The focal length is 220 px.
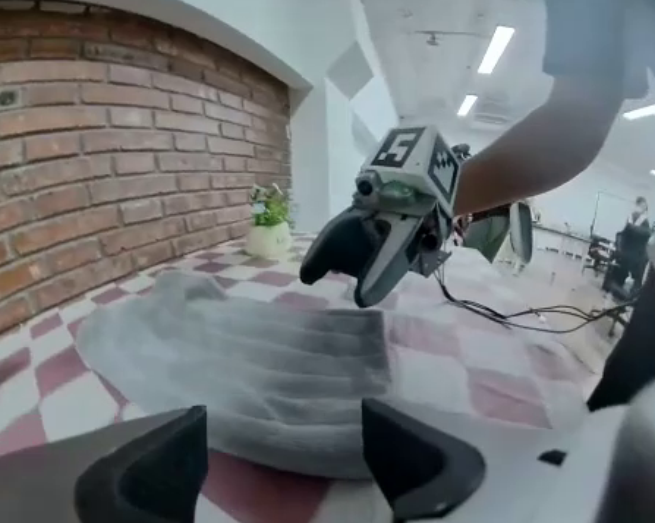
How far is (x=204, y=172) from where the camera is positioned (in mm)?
604

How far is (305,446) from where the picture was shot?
11.2 centimetres

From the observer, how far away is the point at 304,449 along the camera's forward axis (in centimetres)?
11.1

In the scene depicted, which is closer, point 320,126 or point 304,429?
point 304,429

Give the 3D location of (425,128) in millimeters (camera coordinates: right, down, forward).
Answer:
(98, -130, 202)

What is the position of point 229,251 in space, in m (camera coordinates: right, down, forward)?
(-0.279, -0.035, 0.598)

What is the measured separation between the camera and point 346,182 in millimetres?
1284

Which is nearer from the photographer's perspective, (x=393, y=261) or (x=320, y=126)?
(x=393, y=261)

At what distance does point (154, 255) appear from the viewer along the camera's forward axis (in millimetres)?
470

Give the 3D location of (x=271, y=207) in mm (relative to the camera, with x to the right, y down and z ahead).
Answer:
(-130, -133, 521)

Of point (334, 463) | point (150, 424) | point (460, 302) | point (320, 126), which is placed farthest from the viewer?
point (320, 126)

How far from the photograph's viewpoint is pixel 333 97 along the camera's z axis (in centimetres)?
102.3

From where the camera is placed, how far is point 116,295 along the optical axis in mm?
308

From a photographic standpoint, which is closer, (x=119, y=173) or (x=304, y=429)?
(x=304, y=429)

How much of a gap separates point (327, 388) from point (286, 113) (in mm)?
1191

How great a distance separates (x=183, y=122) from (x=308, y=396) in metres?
0.73

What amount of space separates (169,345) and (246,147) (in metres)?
0.80

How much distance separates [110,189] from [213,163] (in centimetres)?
34.1

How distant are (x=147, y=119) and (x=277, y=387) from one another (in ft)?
2.17

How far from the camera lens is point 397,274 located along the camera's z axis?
0.659 feet

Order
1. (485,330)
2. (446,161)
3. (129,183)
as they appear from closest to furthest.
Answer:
1. (446,161)
2. (485,330)
3. (129,183)

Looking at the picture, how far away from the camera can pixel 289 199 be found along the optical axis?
1113 millimetres

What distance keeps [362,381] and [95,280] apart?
0.56 m
